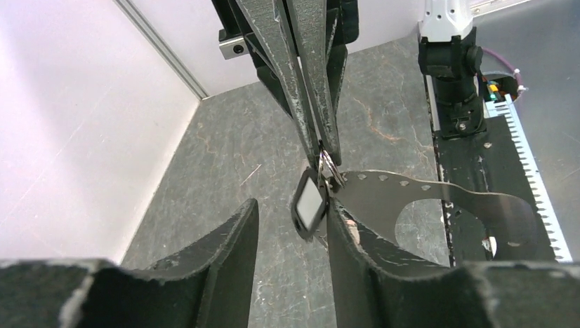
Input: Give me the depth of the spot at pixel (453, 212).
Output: 44.6 cm
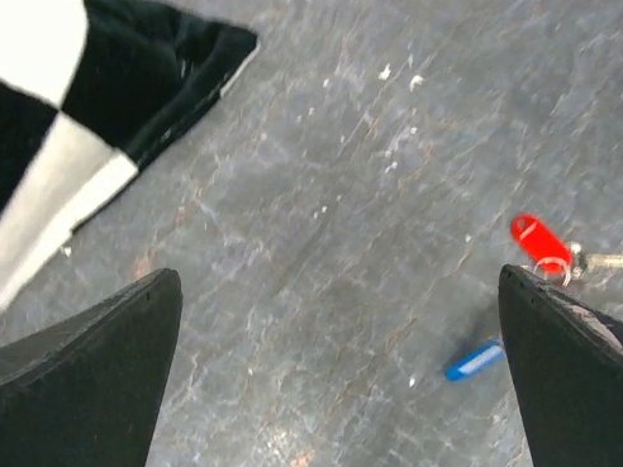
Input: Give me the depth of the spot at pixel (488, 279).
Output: 37.3 cm
